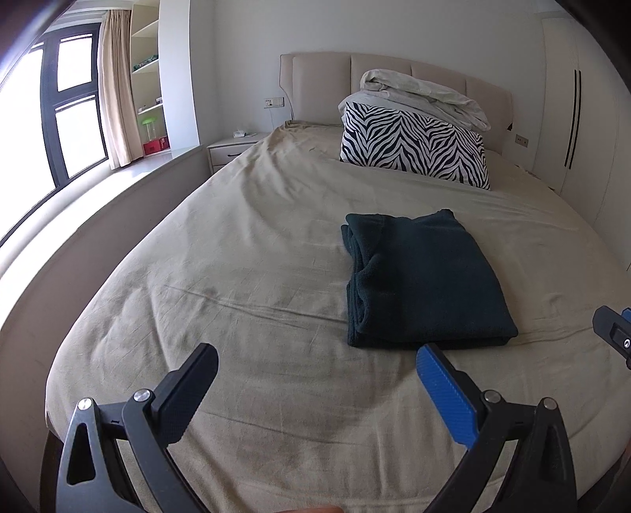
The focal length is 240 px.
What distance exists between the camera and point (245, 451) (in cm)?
17.6

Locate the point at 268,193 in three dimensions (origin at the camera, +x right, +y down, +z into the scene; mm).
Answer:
(-117, -204, 584)

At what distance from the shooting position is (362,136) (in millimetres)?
778

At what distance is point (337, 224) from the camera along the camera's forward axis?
464mm

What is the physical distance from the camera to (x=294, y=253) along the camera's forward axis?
389 millimetres

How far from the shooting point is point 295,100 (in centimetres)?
157.2

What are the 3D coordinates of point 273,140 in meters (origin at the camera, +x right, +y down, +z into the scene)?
(-0.224, -0.711, 1.141)

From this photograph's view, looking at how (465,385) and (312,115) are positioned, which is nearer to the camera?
(465,385)

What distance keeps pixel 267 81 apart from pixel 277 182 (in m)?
1.800

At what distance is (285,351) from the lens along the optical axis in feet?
0.858

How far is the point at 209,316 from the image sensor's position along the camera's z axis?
0.295 metres

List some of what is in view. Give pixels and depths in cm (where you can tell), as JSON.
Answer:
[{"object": "window", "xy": [59, 110]}, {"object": "dark teal fleece garment", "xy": [426, 280], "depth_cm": 29.7}, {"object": "nightstand", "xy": [233, 148], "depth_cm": 160.3}, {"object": "beige bed sheet", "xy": [237, 276], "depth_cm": 35.1}]

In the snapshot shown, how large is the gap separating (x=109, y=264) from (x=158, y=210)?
52.0cm

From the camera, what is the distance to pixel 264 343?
26.8 cm

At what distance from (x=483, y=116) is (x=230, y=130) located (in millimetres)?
2126

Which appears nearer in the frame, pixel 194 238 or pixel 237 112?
pixel 194 238

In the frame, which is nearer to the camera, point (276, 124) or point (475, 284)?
point (475, 284)

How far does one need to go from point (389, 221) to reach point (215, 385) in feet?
1.182
